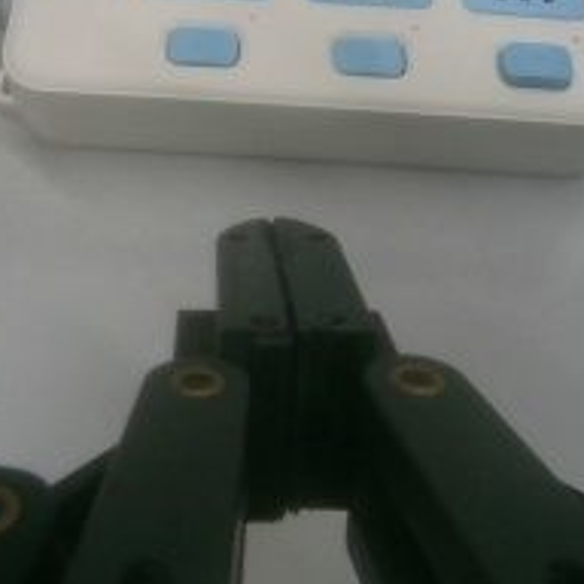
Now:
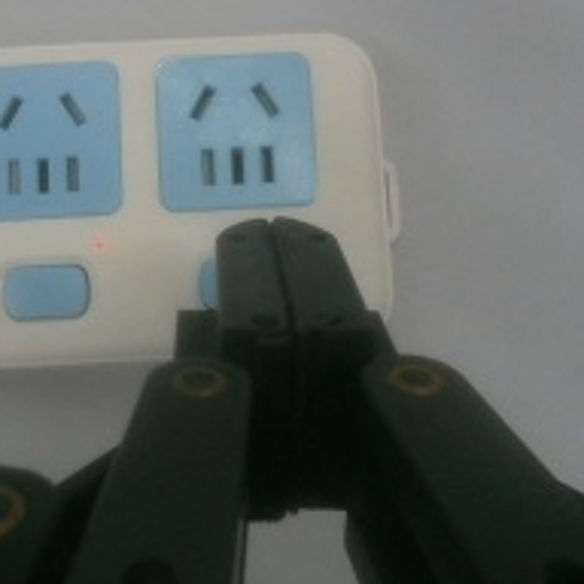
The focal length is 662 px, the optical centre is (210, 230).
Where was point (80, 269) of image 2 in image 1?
[398, 43]
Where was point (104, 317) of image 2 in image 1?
[420, 80]
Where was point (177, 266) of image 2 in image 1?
[479, 50]
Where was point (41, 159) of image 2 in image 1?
out of view
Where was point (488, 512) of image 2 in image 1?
on the gripper
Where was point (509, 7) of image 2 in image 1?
out of view
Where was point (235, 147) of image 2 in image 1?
out of view
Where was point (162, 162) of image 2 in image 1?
out of view
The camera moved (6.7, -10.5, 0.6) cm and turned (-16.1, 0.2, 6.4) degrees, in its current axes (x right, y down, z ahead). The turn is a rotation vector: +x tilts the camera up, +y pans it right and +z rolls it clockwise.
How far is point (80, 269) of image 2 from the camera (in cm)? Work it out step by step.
In image 1: (398, 43)
Lens distortion: small
Without the rotation = (398, 43) rotated by (16.1, -0.2, -6.4) degrees = (385, -205)
Parallax in y = -205 - 269 = -474 px
Pixels from centre = -205 - 230 = -435 px
Depth = (focal length * move down - pixels from centre * move ahead) / parallax = (662 * (-10.5) - (-435) * 0.6) / (-474) = (-6951 - (-261)) / (-474) = -6690 / (-474) = 14.1 cm
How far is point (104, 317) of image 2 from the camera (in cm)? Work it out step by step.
In image 1: (420, 80)
Lens distortion: small
Without the rotation = (420, 80) rotated by (16.1, -0.2, -6.4) degrees = (411, -161)
Parallax in y = -161 - 317 = -478 px
Pixels from centre = -161 - 230 = -391 px
Depth = (focal length * move down - pixels from centre * move ahead) / parallax = (662 * (-10.5) - (-391) * 0.6) / (-478) = (-6951 - (-234.6)) / (-478) = -6716.4 / (-478) = 14.1 cm
